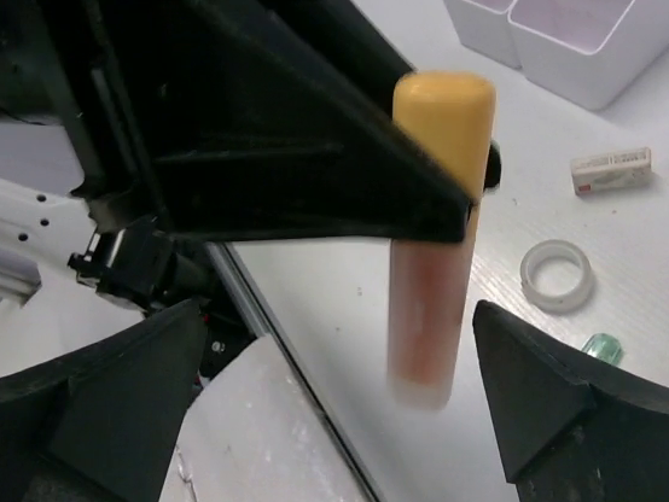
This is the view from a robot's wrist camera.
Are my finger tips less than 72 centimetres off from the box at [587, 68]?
Yes.

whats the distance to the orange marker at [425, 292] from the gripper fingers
0.032 metres.

